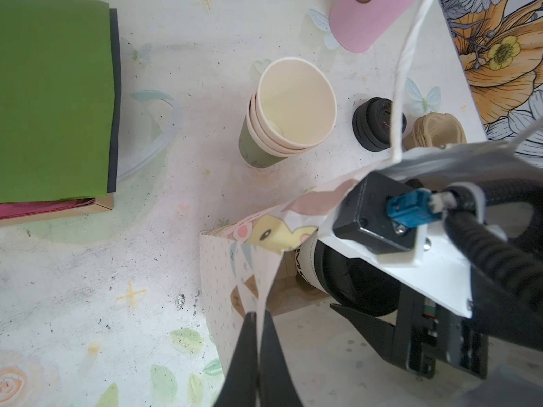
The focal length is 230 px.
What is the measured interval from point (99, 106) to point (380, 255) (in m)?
0.29

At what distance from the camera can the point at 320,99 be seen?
245 mm

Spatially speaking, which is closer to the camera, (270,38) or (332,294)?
(332,294)

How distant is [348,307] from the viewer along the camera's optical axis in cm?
20.1

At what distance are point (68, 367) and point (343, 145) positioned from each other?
48.1 cm

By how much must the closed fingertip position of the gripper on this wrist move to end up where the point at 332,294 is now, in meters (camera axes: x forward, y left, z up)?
(0.113, -0.059, -0.027)

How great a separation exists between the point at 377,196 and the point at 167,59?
1.153ft

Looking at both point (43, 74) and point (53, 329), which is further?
point (53, 329)

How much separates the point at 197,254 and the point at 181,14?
0.34m

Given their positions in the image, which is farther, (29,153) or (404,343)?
(29,153)

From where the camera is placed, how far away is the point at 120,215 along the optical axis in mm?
283

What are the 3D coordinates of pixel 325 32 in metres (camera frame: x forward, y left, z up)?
(0.435, -0.103, 0.308)

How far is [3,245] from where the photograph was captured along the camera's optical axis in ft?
0.79

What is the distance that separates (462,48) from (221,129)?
0.71 m

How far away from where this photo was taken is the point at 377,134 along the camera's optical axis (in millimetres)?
405

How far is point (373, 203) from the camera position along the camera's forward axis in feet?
0.39

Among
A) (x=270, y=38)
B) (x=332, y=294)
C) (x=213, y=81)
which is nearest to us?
(x=332, y=294)

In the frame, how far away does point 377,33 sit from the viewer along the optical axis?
1.376 ft

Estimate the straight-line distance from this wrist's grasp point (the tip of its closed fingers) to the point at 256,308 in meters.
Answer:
0.01

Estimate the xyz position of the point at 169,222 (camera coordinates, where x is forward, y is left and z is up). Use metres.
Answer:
(0.303, 0.139, -0.023)

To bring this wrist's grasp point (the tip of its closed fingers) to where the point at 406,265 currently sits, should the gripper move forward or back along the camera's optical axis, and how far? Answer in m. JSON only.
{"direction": "forward", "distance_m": 0.024}

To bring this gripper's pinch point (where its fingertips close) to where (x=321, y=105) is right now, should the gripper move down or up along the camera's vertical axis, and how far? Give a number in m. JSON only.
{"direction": "up", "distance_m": 0.146}

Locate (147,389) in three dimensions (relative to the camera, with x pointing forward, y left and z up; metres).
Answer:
(0.276, 0.151, -0.212)

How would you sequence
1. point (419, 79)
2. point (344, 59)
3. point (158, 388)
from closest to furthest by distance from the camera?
point (158, 388) → point (344, 59) → point (419, 79)

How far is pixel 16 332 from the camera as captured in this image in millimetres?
237

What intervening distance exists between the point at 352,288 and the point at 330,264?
25 mm

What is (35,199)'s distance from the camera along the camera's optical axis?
217 millimetres
